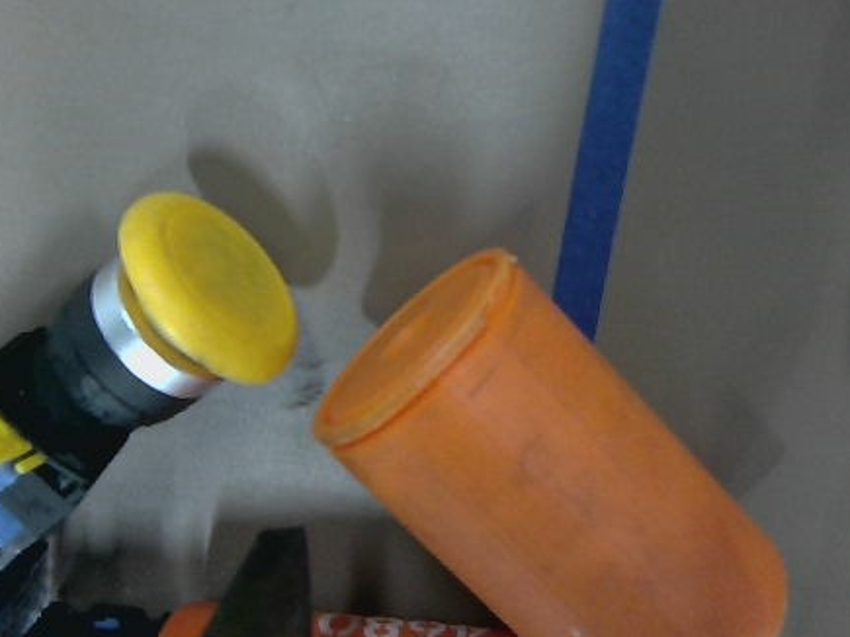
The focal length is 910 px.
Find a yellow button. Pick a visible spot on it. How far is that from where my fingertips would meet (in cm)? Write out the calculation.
Where the fingertips would meet: at (577, 543), depth ≈ 16.0 cm
Yellow button: at (213, 294), depth ≈ 15.0 cm
Forward = object depth − fingertip depth = 15.0 − 16.0 = -1.0 cm
Right of the fingertips ≈ -6.1 cm
Down from the fingertips ≈ -4.5 cm
Straight-line distance = √(forward² + right² + down²) = √((-1.0)² + (-6.1)² + (-4.5)²) = 7.6 cm
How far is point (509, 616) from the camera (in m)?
0.163
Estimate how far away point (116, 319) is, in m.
0.146
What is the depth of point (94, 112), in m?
0.172
